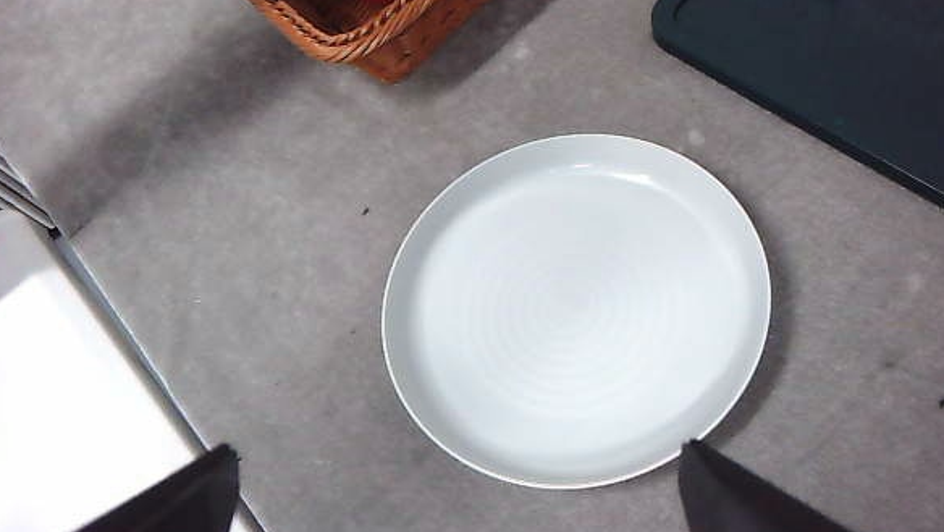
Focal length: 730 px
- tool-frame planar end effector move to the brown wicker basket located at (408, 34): left by 1.2 inches and up by 2.2 inches
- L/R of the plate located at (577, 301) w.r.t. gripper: right
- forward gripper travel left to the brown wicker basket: 13.8 inches
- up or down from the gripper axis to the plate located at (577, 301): down
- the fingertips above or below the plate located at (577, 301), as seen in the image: below
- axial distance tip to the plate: 9.1 inches
